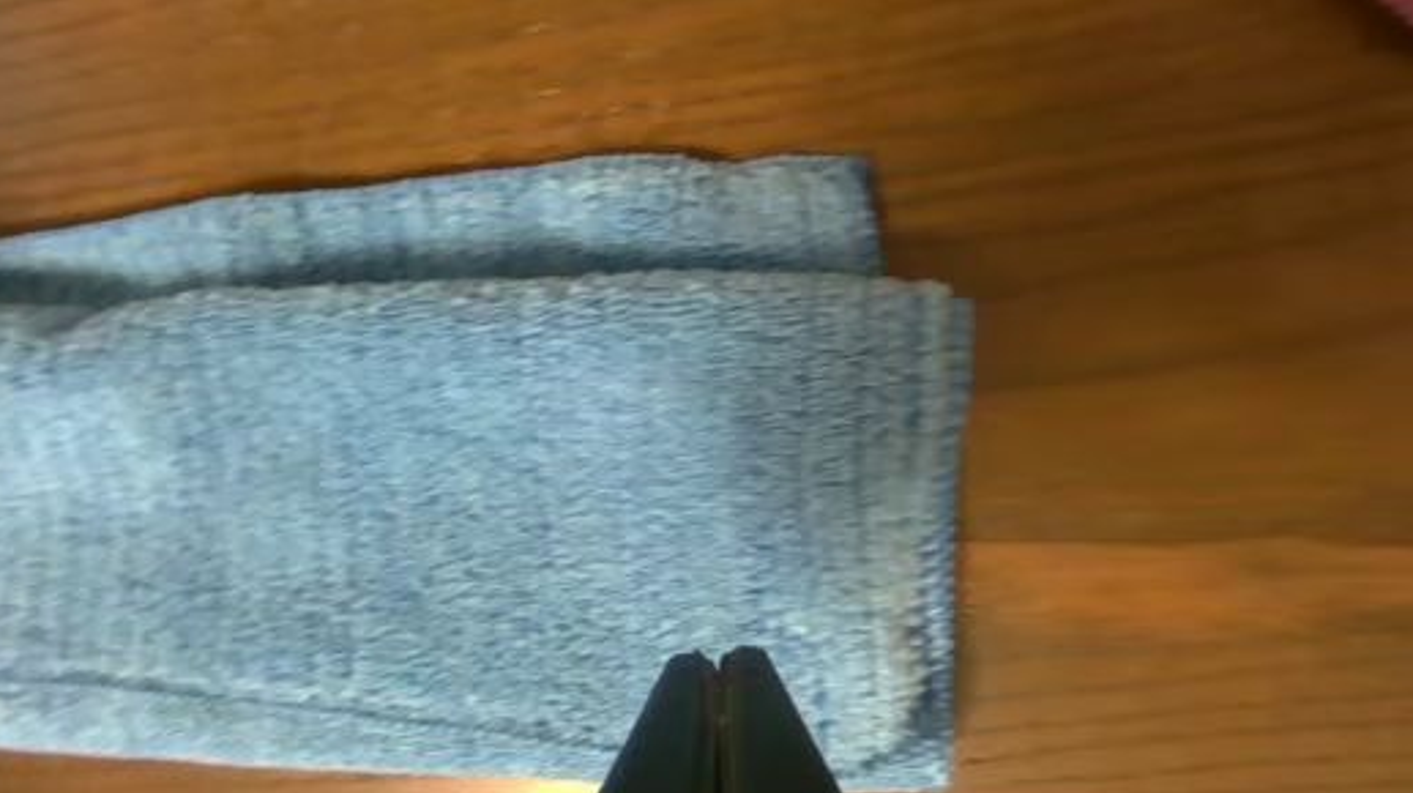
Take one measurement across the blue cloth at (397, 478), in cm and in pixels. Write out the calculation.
Actual size ≈ 12.0 cm
Edges: (387, 770), (408, 180)
Apparent size = √((408 − 387)² + (770 − 180)²) = 590 px
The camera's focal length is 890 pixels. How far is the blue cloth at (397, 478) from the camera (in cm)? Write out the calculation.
Distance = focal length × actual size / apparent size = 890 × 12.0 / 590 = 18.1 cm
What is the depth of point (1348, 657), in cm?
14.7
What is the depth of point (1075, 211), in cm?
15.6
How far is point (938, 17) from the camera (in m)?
0.162
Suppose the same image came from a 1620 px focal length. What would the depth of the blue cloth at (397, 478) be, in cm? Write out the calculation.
Distance = focal length × actual size / apparent size = 1620 × 12.0 / 590 = 32.9 cm
